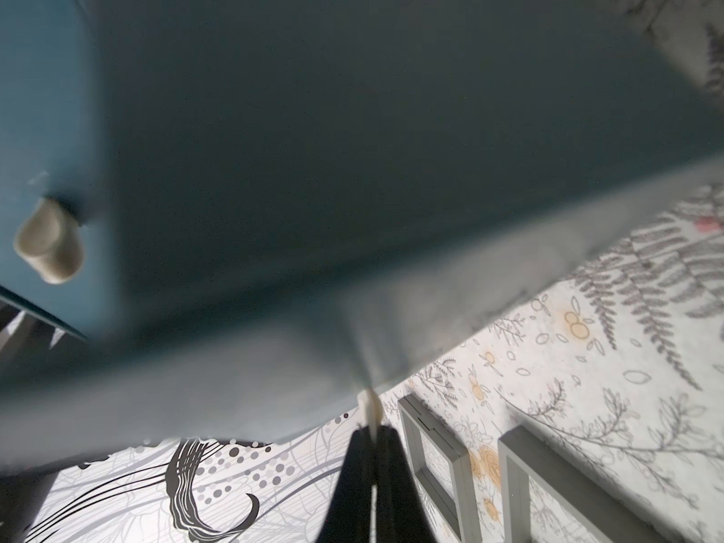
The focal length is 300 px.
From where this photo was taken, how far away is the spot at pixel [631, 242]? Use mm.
Somewhere near 116 mm.
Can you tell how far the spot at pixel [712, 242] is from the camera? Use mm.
Depth: 94 mm.
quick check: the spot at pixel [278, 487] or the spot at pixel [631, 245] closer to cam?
I'd say the spot at pixel [631, 245].
